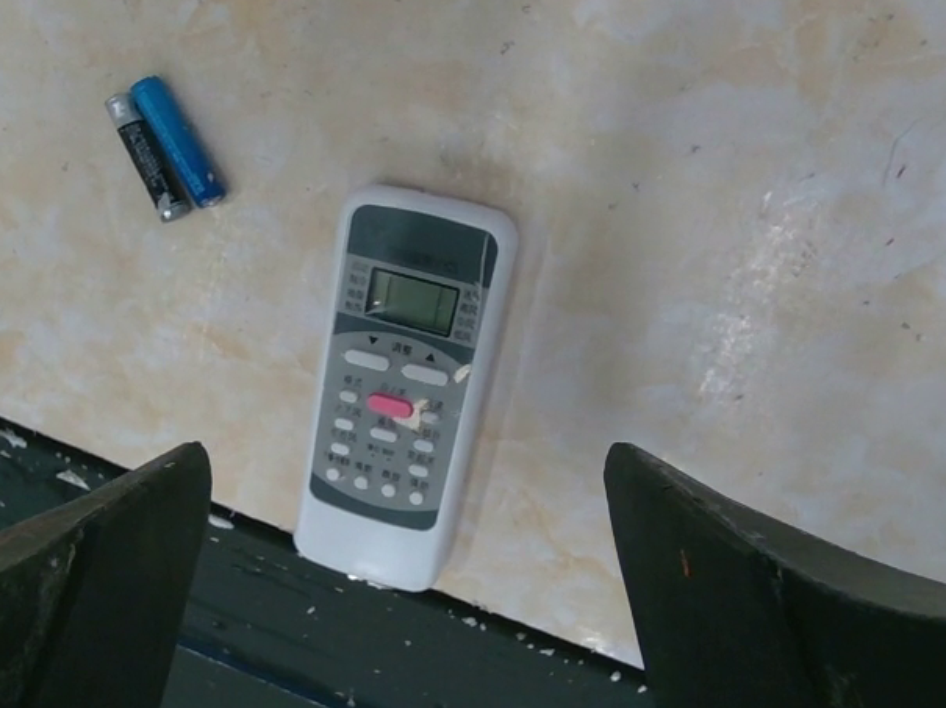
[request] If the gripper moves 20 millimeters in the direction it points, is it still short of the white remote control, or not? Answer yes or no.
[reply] yes
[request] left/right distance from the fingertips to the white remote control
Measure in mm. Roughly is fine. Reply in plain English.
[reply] Compared with the fingertips, the white remote control sits off to the side by 3 millimeters left.
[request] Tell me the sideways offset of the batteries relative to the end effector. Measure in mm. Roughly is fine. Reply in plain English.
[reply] In the left-right direction, the batteries is displaced from the claw by 80 millimeters left.
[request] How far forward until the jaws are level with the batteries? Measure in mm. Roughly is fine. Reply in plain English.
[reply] Along where the gripper points, the separation between its tips and the batteries is 113 millimeters.
